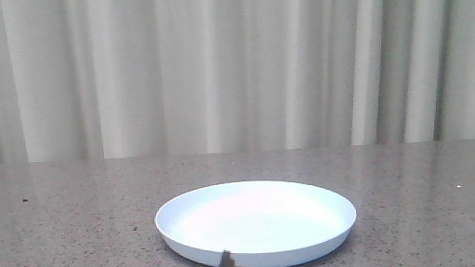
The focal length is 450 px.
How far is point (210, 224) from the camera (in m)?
0.453
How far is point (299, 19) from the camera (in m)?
0.692
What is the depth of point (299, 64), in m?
0.714
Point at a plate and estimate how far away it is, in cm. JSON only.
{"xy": [271, 223], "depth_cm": 44.7}
